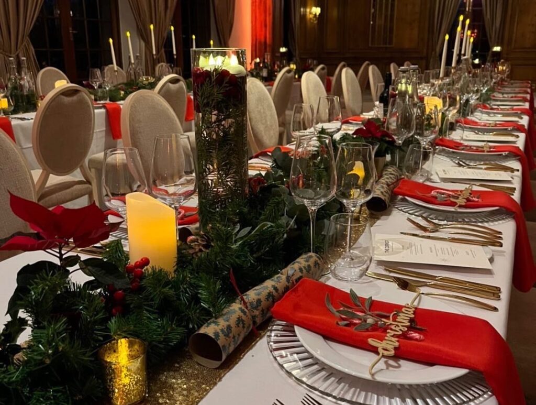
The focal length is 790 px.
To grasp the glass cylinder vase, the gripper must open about 0.1 m.
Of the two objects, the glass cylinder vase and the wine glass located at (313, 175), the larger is the glass cylinder vase.
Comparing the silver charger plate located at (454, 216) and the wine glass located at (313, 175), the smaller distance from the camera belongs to the wine glass.
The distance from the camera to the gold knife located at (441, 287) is 1.4 m.
